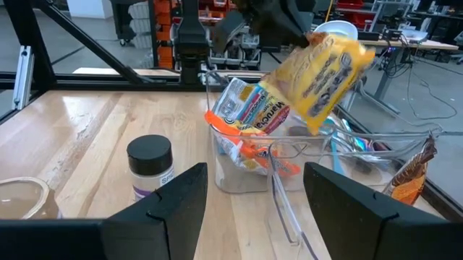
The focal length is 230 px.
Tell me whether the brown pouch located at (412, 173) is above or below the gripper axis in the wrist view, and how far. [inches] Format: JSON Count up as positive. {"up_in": -3.4}
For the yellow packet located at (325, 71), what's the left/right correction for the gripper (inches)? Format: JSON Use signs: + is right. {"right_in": 4.0}
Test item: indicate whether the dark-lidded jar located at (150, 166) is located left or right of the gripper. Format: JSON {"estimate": "left"}
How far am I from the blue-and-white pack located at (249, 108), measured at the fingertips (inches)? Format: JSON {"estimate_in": 11.8}
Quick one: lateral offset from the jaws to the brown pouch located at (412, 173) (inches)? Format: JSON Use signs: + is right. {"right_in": 7.8}
